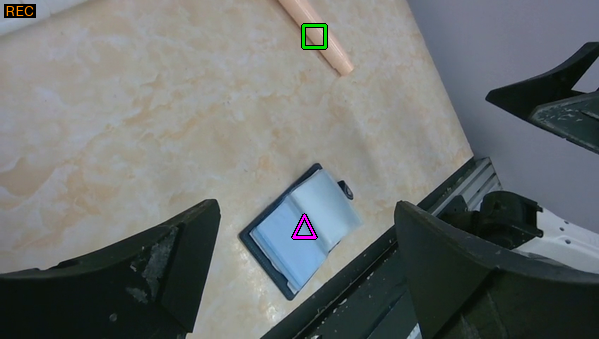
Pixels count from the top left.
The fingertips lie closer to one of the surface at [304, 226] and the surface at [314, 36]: the surface at [304, 226].
